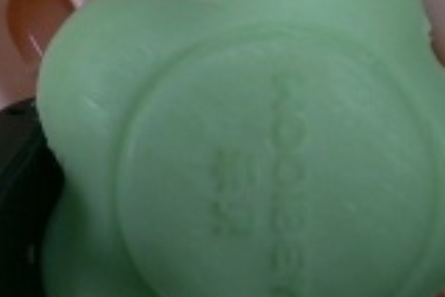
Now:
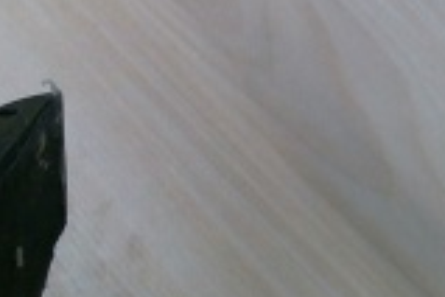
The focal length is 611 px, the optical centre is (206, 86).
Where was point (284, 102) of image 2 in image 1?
out of view
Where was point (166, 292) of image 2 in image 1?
out of view
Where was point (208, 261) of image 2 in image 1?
out of view
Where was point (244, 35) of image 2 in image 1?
out of view
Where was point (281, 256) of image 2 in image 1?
out of view
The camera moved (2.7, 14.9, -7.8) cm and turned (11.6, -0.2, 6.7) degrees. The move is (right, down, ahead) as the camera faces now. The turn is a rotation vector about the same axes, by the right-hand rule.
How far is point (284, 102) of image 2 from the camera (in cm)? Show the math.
Match in image 1: out of view, so can't triangulate
Estimated depth ≈ 20.2 cm
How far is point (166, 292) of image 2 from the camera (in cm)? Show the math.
Match in image 1: out of view, so can't triangulate
Estimated depth ≈ 20.2 cm
